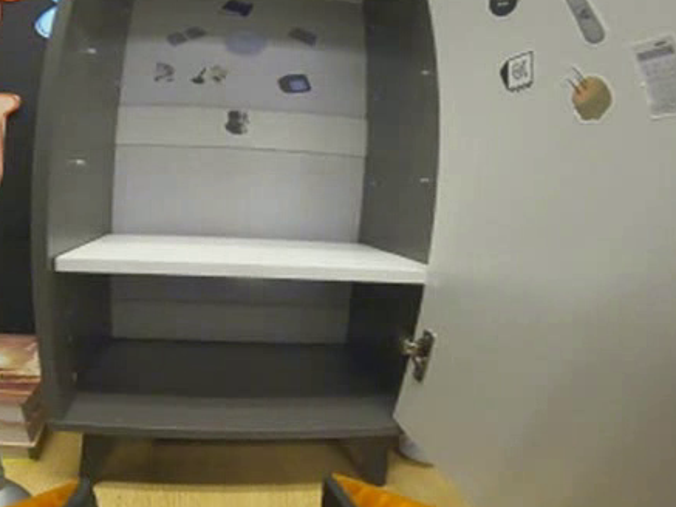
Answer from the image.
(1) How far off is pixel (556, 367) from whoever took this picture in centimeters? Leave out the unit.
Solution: 29.8
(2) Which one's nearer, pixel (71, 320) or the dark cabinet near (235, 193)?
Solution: pixel (71, 320)
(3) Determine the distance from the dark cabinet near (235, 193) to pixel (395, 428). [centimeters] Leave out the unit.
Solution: 42.5
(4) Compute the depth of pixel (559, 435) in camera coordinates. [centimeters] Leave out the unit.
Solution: 28.2
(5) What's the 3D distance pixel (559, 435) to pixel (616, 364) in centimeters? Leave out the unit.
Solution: 7.3
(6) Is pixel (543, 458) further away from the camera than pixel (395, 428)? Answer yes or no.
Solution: no
